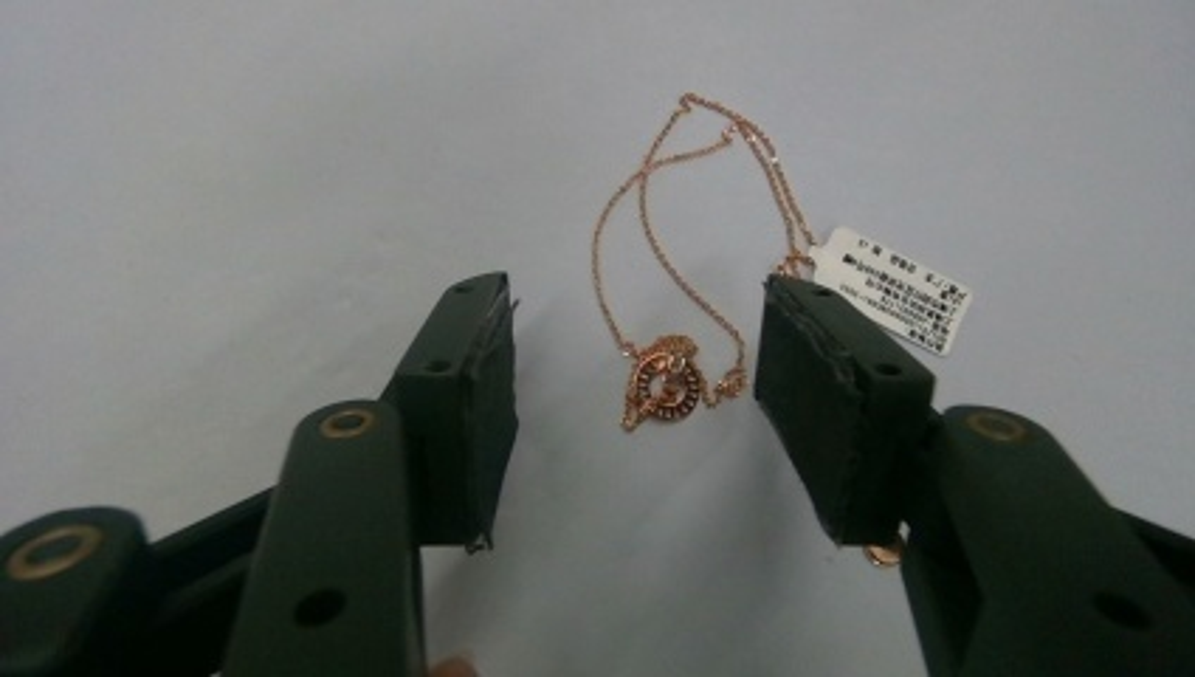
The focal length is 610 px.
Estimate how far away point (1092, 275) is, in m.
0.12
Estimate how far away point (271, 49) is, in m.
0.13
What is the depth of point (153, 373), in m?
0.11
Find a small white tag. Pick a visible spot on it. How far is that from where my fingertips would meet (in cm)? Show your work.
Where the fingertips would meet: at (652, 349), depth ~ 11.2 cm
Small white tag: at (914, 303), depth ~ 12.0 cm
Ahead = object depth - fingertip depth = 12.0 - 11.2 = 0.8 cm
Right of the fingertips ~ 5.2 cm
Down from the fingertips ~ -0.9 cm
Distance = sqrt(ahead**2 + right**2 + down**2) = sqrt(0.8**2 + 5.2**2 + (-0.9)**2) = 5.3 cm
